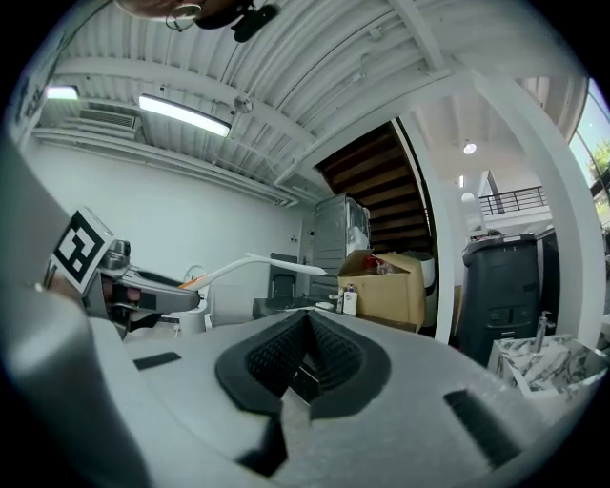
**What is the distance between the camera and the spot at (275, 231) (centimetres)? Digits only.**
310.4

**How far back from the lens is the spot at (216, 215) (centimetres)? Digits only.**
236.4

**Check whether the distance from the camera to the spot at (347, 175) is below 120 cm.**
no

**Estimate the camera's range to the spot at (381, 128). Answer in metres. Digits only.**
1.392

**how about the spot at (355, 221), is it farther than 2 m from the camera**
no

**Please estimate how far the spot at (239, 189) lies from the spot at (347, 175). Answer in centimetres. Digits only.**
198.5

